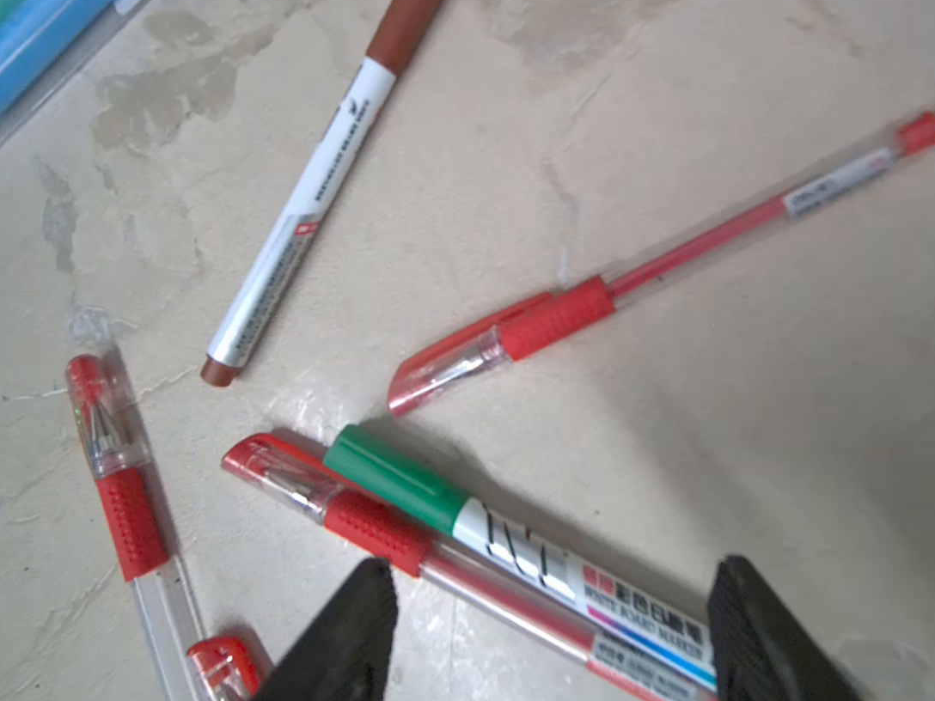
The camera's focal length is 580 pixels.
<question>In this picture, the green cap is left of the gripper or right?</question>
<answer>Left.</answer>
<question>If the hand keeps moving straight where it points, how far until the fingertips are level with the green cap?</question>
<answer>2.1 in.</answer>
